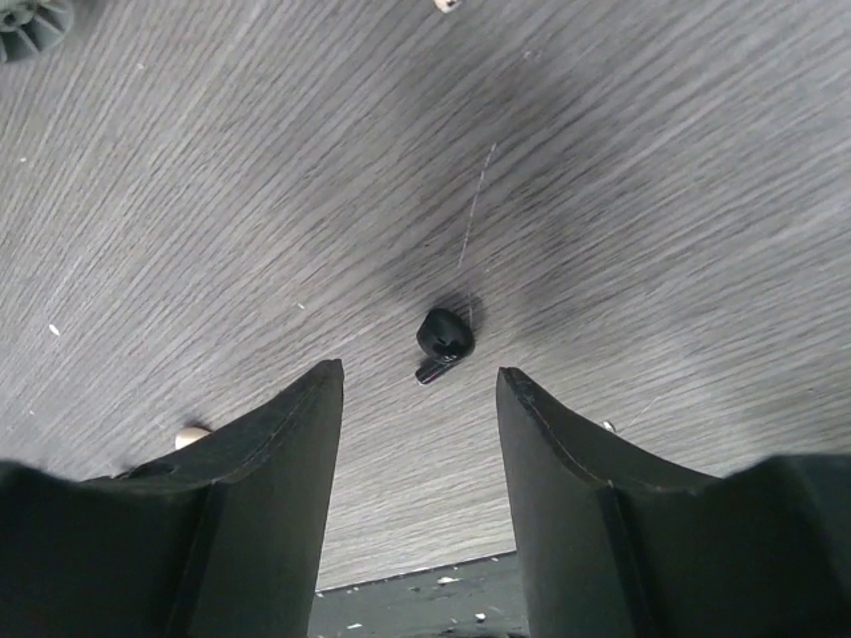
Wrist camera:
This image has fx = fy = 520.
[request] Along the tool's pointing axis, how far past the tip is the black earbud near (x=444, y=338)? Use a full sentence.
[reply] In the pointing direction, the distance still to close between the jaws and the black earbud near (x=444, y=338) is 1.4 cm.
